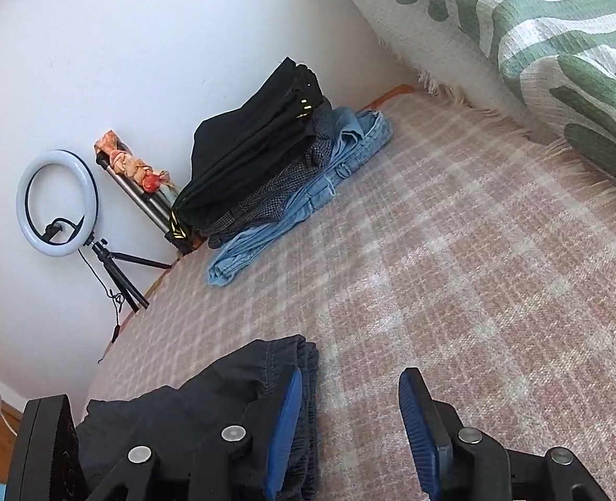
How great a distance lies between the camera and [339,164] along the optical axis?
35.6cm

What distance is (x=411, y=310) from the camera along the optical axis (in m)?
0.19

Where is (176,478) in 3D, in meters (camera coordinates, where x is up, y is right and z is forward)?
(-0.055, -0.036, 0.060)

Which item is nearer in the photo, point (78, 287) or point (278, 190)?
point (278, 190)

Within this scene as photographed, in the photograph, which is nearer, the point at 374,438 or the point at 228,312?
the point at 374,438

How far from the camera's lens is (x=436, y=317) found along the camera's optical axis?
0.18 m

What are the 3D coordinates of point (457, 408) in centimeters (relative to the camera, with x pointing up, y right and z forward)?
(-7.8, 7.4, 13.1)

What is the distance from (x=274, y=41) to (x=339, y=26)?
0.12 meters

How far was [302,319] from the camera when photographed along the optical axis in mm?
258

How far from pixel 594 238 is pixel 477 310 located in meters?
0.09

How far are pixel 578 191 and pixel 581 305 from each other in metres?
0.09

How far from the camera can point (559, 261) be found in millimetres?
139

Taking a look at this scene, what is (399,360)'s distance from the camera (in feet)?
0.57

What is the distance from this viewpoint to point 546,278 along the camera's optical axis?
14.0cm

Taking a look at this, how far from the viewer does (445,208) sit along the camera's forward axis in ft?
0.77

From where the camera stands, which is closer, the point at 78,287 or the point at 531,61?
the point at 531,61

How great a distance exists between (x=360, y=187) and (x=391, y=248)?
0.12 m
